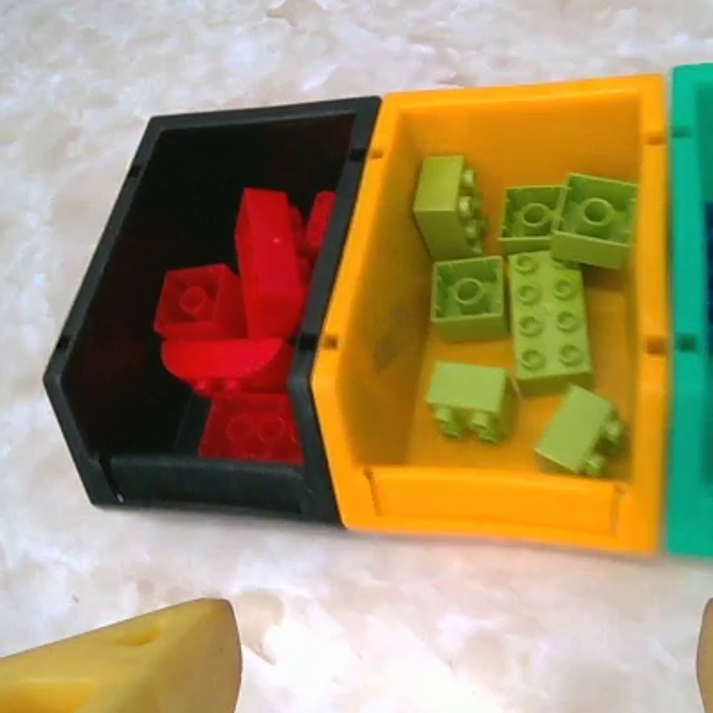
Would the claim that the lime green lego at (x=546, y=287) is larger than the yellow bin at (x=402, y=478) be incorrect for the real objects?
A. yes B. no
A.
If you rescaled a life-size picture of the lime green lego at (x=546, y=287) to the real size of the yellow bin at (x=402, y=478), would it get smaller?
A. yes B. no
B.
